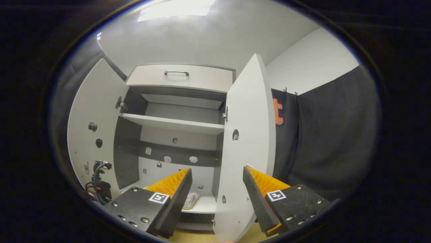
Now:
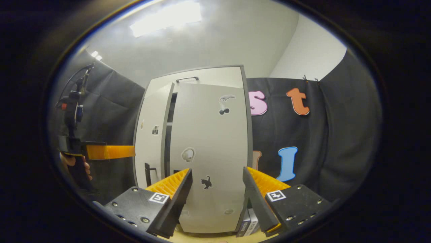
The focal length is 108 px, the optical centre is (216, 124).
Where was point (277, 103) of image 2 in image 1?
hidden
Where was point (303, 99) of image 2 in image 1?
[279, 110]
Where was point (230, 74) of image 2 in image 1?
[221, 76]
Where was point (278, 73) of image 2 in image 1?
hidden
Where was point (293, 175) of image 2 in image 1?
hidden
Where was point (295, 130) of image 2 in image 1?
hidden
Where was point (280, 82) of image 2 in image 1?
hidden
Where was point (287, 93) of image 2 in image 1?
hidden
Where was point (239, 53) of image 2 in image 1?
[227, 55]
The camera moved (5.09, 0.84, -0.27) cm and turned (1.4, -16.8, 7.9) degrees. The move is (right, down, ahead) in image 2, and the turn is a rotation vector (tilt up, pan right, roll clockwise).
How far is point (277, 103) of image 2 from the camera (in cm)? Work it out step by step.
Same point in image 1: hidden, so can't triangulate
Depth by eye ≈ 64.9 cm
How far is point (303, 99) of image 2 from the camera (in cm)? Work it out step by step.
Same point in image 1: (279, 110)
Lens distortion: too large to triangulate
Depth by eye ≈ 58.2 cm
